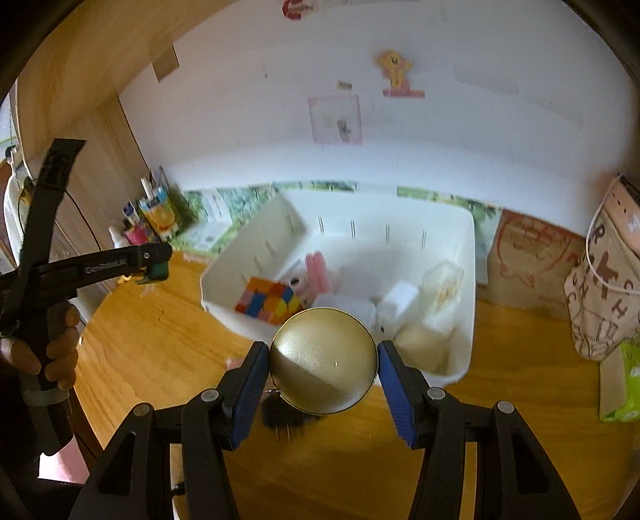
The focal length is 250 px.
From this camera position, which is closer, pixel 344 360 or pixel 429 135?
pixel 344 360

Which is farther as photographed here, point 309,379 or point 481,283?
point 481,283

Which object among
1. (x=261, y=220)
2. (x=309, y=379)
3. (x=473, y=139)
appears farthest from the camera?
(x=261, y=220)

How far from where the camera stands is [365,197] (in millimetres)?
347

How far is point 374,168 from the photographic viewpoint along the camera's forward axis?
1.023ft

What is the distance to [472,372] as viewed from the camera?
0.234m

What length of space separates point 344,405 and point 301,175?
1.161 ft

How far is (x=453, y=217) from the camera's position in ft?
0.996

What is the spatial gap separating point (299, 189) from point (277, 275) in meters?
0.147

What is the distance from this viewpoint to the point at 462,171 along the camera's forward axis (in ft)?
0.840

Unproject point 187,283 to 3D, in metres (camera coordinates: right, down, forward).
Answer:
(-0.266, 0.001, 0.428)

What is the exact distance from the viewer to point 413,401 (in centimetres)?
7.0

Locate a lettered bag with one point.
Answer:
(604, 288)

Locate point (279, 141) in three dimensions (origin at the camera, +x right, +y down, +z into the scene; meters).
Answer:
(-0.069, -0.218, 0.334)

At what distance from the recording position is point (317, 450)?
21.4 centimetres

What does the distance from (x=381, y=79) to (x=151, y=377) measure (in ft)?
1.716

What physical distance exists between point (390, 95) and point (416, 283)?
25.4 centimetres

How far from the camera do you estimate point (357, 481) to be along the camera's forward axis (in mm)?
186
